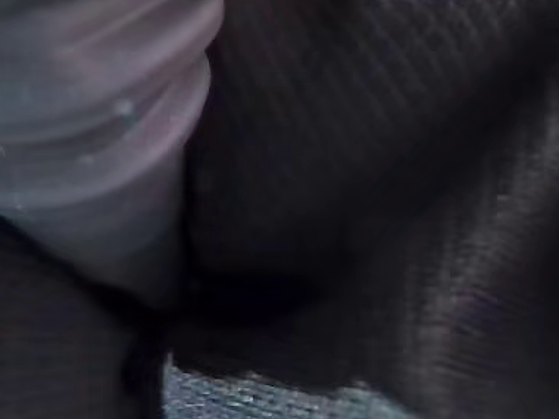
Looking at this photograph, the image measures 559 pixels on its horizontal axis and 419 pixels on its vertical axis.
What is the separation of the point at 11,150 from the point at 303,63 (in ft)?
0.13

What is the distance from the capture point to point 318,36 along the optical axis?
6.1 cm

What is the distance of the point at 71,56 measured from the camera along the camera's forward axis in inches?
2.04

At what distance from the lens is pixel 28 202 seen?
0.177 ft

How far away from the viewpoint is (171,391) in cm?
6.2

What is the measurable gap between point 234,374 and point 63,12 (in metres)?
0.05

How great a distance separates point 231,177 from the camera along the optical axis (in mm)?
61

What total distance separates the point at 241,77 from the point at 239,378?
39 millimetres

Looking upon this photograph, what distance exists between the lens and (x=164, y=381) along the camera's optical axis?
0.06 m

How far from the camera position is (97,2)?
0.05 meters

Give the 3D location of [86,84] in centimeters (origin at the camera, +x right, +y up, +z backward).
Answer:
(-2.2, 1.4, -5.3)

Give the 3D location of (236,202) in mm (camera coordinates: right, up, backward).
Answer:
(-6, 1, -61)

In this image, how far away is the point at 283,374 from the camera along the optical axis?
2.36 inches

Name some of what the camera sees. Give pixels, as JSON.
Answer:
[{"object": "dark garment", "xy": [424, 200]}]
